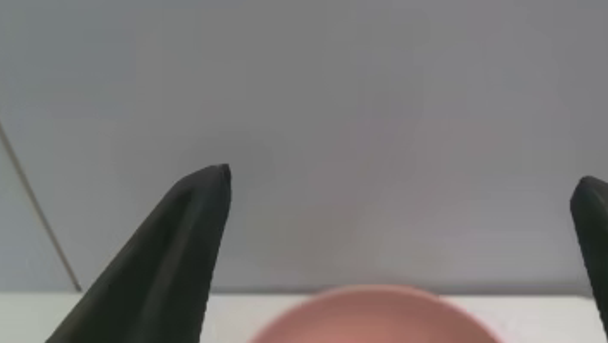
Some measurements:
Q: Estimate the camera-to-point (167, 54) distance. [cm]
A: 29.1 cm
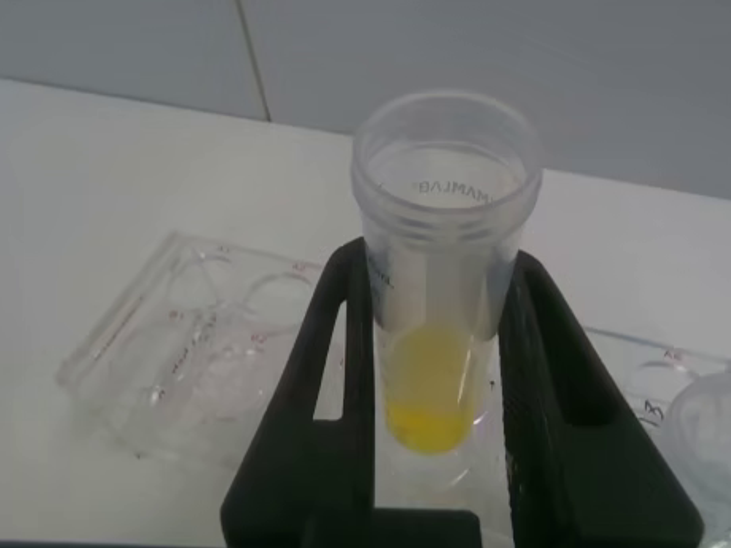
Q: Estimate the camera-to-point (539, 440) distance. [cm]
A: 8.1 cm
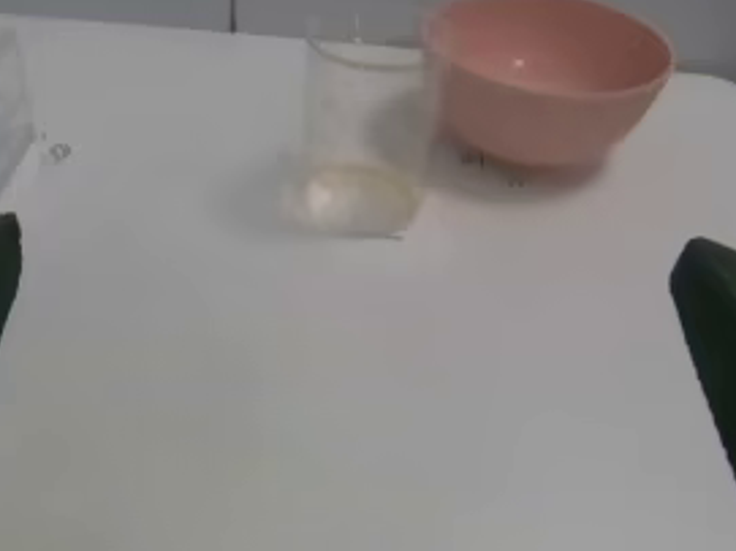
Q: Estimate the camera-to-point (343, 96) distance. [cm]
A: 46.8 cm
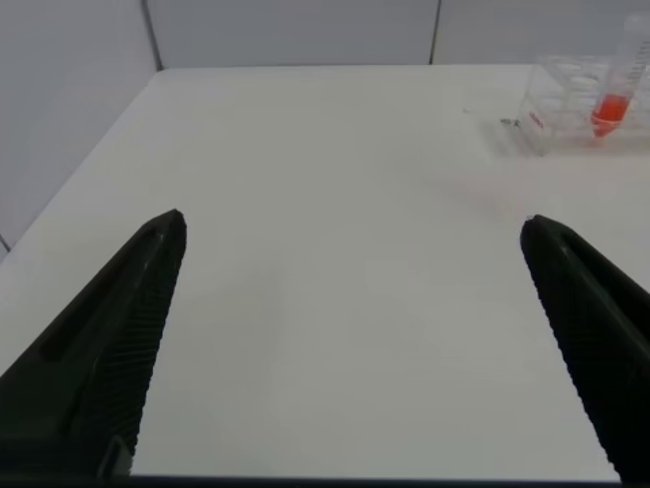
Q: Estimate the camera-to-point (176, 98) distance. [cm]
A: 54.1 cm
